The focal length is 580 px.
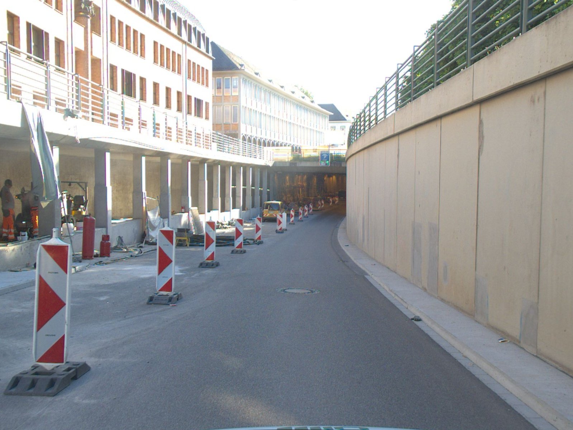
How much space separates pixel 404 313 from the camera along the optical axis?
901 cm

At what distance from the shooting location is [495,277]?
23.9 ft

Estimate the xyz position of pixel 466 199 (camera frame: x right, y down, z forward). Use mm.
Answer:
(2630, -223, 8394)

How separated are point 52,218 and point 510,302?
12.4 meters

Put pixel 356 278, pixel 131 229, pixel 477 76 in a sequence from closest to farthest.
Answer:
pixel 477 76
pixel 356 278
pixel 131 229

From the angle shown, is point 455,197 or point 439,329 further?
point 455,197

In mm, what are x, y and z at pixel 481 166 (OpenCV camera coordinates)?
(2650, -630, 7813)

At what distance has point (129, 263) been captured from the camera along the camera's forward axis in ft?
51.9

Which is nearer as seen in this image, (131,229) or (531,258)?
(531,258)

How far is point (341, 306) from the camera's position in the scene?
368 inches

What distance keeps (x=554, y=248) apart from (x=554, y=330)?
2.50 ft

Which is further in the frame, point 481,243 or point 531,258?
point 481,243

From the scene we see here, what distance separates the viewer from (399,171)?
1379cm

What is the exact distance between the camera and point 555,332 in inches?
222

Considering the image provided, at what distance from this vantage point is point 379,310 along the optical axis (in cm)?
915

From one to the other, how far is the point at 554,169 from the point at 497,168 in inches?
58.8

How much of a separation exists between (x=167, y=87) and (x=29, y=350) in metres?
55.5

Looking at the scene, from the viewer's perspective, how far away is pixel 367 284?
40.4ft

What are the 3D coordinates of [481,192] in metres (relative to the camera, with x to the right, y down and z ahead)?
(2.65, -0.28, 7.83)

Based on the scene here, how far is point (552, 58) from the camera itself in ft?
18.1

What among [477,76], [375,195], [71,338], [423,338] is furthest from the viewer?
[375,195]

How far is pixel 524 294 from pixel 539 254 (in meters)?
0.58

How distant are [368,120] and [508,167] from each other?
14449 millimetres
